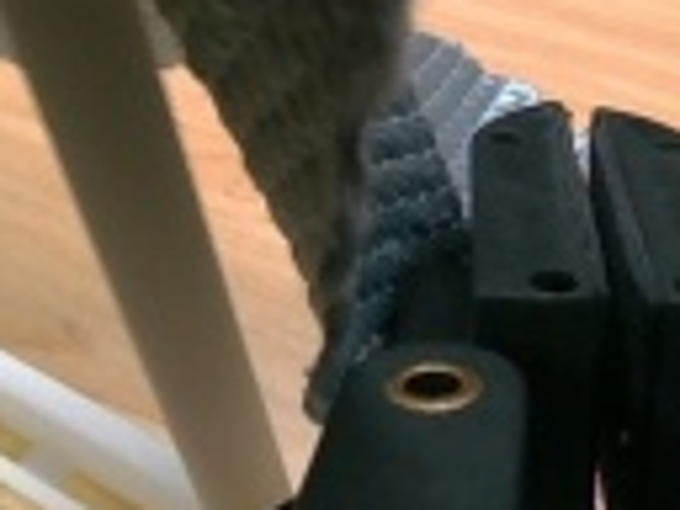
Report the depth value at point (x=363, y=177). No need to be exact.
Somewhere near 0.10 m.
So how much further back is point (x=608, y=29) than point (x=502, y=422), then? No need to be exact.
Point (x=608, y=29) is 0.24 m farther back.
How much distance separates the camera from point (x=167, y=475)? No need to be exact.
Its depth is about 0.21 m.
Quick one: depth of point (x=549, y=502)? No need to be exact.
The camera is 0.08 m from point (x=549, y=502).
